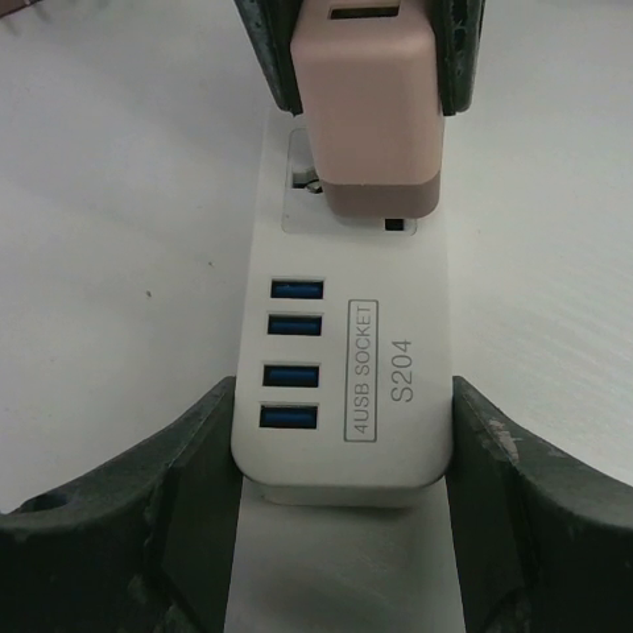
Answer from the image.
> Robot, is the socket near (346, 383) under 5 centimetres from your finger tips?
yep
